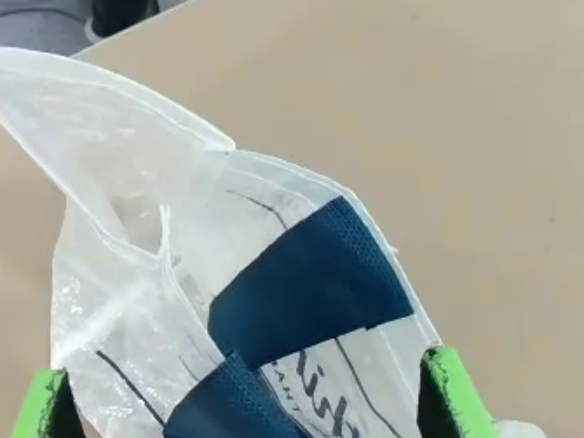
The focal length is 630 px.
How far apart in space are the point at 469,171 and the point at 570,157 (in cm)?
11.7

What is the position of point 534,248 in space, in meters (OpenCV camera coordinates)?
(0.200, 0.025, 0.495)

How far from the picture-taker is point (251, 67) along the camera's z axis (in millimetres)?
451

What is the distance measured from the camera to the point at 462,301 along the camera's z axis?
46.5 cm

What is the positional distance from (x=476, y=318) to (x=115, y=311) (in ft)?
0.872

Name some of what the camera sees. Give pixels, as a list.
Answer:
- dark blue handles [304,281]
- shopping bag [154,231]

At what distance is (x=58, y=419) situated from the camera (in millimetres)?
119

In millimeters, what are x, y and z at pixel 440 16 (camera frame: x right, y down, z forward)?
(127, -172, 511)

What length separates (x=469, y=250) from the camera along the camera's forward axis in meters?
0.475

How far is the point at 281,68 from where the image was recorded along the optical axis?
0.457 meters

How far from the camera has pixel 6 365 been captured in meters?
0.364

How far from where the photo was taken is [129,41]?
1.408 feet

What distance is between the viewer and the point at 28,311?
37.5 cm

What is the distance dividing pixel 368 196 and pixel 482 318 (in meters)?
0.130

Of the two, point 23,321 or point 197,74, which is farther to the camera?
point 197,74

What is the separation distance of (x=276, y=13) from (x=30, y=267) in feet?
0.848

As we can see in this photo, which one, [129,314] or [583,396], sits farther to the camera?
[583,396]

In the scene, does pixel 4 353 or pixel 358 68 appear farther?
pixel 358 68
